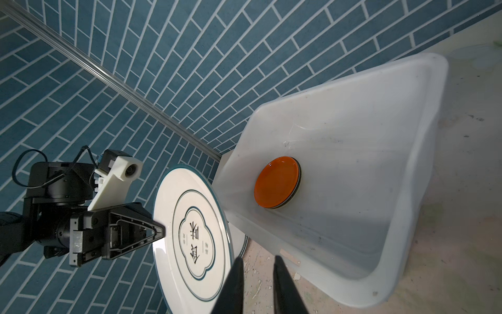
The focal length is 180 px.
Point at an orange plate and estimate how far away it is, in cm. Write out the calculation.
Position in the image: (278, 179)
Opposite edges: (258, 204), (295, 160)
Size in pixels = sqrt((295 - 258)**2 + (204 - 160)**2) = 57 px
True size ~ 15.1 cm
Distance from the camera = focal length * true size / size in pixels = 180 * 15.1 / 57 = 47.7 cm
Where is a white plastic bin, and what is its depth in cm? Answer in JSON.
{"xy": [356, 128], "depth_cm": 40.7}
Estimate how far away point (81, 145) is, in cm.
59.8
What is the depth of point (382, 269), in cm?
16.3
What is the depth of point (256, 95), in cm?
63.3
